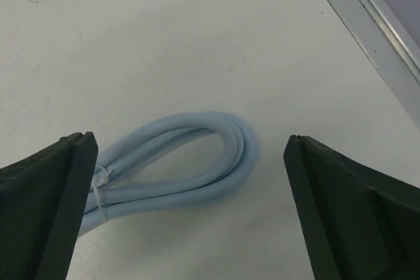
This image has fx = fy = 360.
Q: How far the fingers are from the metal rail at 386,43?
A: roughly 18.9 centimeters
